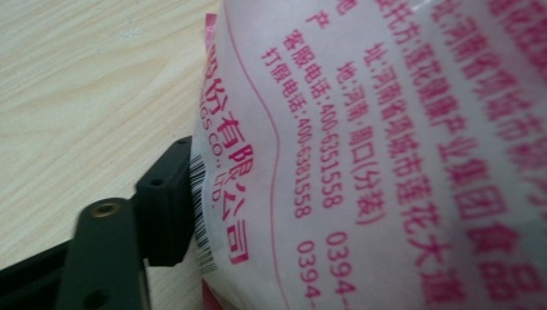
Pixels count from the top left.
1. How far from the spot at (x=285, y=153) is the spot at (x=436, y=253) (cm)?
3.5 cm
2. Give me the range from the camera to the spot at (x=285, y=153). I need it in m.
0.064 m
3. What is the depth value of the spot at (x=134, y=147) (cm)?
11.4 cm
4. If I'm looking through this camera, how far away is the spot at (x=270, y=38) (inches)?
2.6 in
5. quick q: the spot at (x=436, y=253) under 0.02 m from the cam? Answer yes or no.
no
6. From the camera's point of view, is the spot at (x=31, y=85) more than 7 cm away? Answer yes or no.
yes
